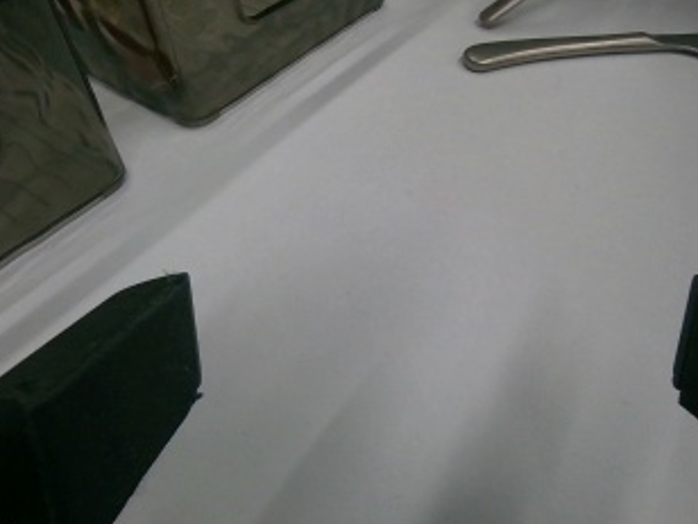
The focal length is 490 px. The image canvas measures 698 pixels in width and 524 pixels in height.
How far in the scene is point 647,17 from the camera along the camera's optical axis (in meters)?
0.282

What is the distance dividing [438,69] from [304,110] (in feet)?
0.243

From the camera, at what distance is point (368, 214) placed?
0.183 metres

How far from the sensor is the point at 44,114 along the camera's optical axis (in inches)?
6.16

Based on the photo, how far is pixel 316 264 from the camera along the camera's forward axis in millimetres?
169

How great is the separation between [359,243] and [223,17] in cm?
10.3

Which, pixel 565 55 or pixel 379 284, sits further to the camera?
pixel 565 55

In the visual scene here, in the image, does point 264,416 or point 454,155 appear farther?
point 454,155

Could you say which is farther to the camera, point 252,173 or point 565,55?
point 565,55

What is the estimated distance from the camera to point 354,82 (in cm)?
23.5

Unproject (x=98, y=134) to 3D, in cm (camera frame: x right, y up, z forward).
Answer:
(-8.5, 4.3, 17.5)

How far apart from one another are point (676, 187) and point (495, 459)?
0.143 metres

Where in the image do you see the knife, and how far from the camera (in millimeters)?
(635, 46), 253 millimeters

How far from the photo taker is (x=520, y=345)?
0.489 feet

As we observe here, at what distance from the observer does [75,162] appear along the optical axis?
0.565 ft

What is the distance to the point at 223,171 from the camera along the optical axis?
19.6 cm

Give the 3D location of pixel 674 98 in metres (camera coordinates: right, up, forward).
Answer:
(0.162, 0.082, 0.230)

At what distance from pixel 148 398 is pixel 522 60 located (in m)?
0.241
